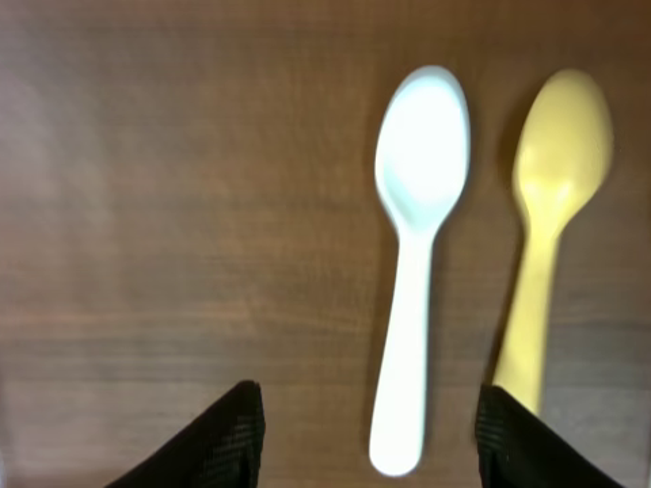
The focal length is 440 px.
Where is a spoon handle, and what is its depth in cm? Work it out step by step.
Location: (402, 391)
Opposite edges: (384, 353), (426, 357)
Apparent size = √((426 - 384)² + (357 - 353)²) = 42 px
Physical size ≈ 1.7 cm
Depth = focal length × physical size / apparent size = 440 × 1.7 / 42 = 17.8 cm
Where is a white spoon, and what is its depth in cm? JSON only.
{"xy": [422, 149], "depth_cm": 15.4}
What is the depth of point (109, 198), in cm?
16.4
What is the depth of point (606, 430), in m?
0.190
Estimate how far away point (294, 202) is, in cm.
16.7
